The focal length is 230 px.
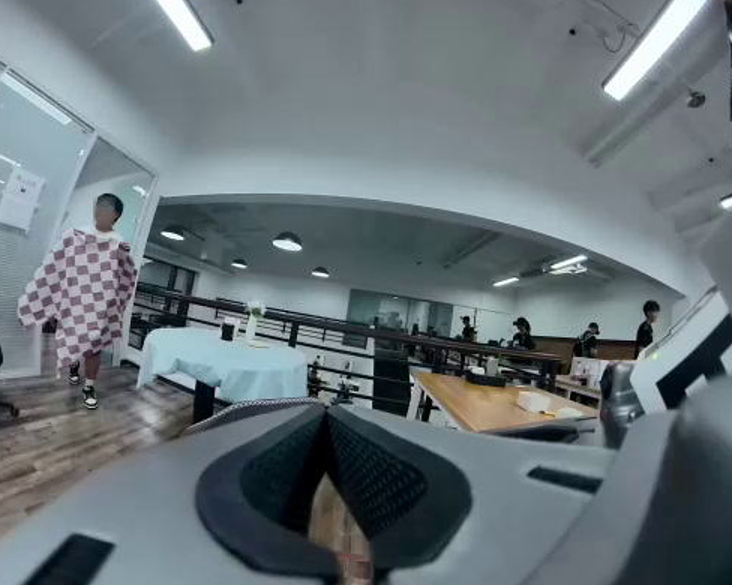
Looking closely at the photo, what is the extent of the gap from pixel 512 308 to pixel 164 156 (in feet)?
25.236

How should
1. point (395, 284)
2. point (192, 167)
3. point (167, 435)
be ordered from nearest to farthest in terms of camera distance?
1. point (167, 435)
2. point (192, 167)
3. point (395, 284)

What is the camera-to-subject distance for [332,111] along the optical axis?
2.084 metres

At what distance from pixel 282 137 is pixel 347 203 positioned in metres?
1.079

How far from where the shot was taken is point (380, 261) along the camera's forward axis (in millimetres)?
5534

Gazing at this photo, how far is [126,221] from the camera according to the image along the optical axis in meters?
1.665

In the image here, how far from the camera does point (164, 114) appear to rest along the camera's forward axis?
156.7 centimetres

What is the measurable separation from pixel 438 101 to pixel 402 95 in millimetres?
403

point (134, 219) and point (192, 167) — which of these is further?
point (192, 167)

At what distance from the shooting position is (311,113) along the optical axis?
208.2 cm

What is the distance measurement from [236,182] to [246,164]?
23.9 centimetres

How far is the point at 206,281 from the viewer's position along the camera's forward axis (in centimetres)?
489.1

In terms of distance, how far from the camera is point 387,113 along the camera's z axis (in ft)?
6.864

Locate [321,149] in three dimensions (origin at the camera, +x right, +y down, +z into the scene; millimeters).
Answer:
(-403, -1462, 2052)

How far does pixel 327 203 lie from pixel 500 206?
1688mm

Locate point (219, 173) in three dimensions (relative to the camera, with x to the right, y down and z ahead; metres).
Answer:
(-1.565, -1.356, 2.010)

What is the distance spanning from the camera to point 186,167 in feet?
6.600

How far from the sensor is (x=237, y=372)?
2.719 feet

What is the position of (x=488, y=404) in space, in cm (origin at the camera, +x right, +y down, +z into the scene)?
(60.6, 52.9, 99.5)

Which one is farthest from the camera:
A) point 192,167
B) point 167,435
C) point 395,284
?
point 395,284

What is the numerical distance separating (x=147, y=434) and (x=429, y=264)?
581.8 centimetres

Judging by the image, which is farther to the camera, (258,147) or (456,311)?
(456,311)

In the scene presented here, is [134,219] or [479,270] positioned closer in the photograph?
[134,219]
